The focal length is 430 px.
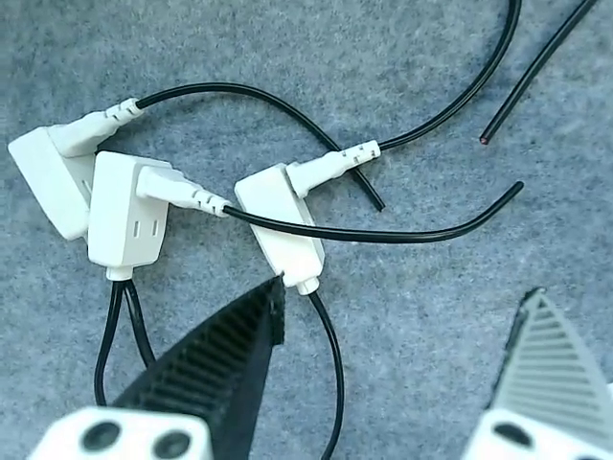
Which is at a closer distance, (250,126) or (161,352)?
(250,126)

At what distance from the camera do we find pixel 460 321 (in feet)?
0.65

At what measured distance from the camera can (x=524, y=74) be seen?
165mm

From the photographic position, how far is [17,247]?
0.772 ft

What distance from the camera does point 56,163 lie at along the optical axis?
7.34 inches

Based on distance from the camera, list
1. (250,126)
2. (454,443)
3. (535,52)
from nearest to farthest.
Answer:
(535,52)
(250,126)
(454,443)

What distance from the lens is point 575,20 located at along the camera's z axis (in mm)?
158

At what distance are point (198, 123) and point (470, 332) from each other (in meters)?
0.16

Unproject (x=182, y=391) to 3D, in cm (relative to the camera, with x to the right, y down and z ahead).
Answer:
(-2.4, 3.2, 8.6)

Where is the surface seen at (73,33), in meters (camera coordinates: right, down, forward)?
(-0.106, -0.090, 0.198)

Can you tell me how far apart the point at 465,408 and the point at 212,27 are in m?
0.21

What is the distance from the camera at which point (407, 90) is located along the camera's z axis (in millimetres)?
176

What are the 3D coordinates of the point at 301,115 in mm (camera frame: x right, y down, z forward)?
(-2, -49, 185)

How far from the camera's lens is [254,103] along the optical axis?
19.0cm

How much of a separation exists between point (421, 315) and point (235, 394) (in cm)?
13.0

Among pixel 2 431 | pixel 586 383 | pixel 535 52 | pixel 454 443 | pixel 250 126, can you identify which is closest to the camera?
pixel 586 383

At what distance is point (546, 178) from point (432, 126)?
0.167 ft

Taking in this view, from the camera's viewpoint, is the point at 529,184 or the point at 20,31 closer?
the point at 529,184

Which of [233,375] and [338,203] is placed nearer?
[233,375]

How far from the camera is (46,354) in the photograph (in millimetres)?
250

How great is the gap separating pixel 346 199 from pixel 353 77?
52 millimetres

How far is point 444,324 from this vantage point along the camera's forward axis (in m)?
0.20
